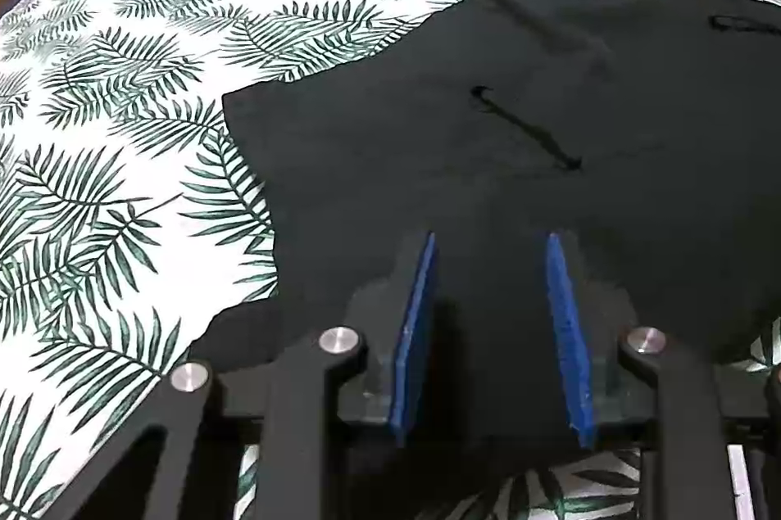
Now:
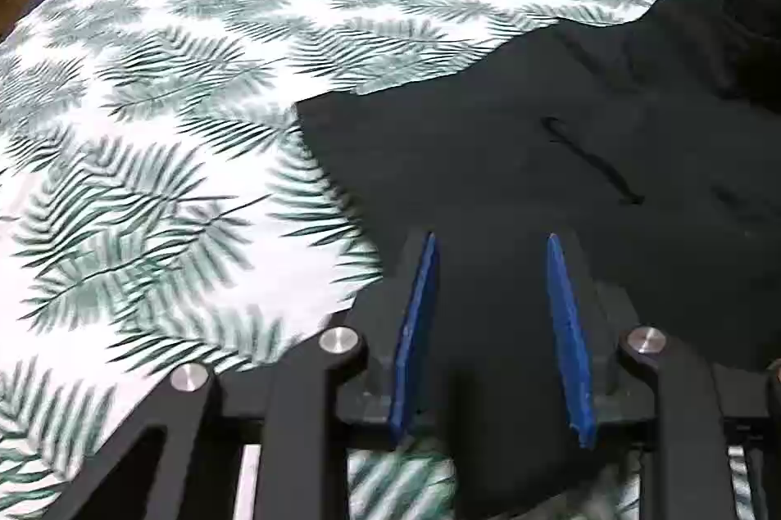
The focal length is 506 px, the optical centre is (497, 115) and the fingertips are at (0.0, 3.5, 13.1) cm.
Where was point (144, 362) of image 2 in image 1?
[58, 370]
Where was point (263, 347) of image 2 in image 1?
[160, 354]
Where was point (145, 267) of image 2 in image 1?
[67, 274]
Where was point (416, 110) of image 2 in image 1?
[342, 92]
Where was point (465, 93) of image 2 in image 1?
[392, 70]
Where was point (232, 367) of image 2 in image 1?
[134, 373]
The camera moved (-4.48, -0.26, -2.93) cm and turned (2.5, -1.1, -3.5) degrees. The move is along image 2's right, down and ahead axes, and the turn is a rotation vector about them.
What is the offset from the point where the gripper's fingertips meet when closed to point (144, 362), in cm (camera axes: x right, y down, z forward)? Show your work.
Match in image 1: (58, 370)
Lens distortion: too large to triangulate
Depth by eye ≈ 17.4 cm
Right of the camera ≈ -16.7 cm
Down from the camera ≈ 11.7 cm
Offset = (right, down, depth) − fingertips = (-16.7, 11.7, 17.4) − (0.0, 3.5, 13.1) = (-16.7, 8.2, 4.3) cm
If I closed now, would that point be between the fingertips? no
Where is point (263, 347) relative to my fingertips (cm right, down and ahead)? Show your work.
Match in image 1: (160, 354)
Lens distortion: too large to triangulate
Depth by eye ≈ 19.8 cm
Right of the camera ≈ -10.8 cm
Down from the camera ≈ 10.7 cm
Offset = (right, down, depth) − fingertips = (-10.8, 10.7, 19.8) − (0.0, 3.5, 13.1) = (-10.8, 7.2, 6.7) cm
If I closed now, would that point be between the fingertips? no
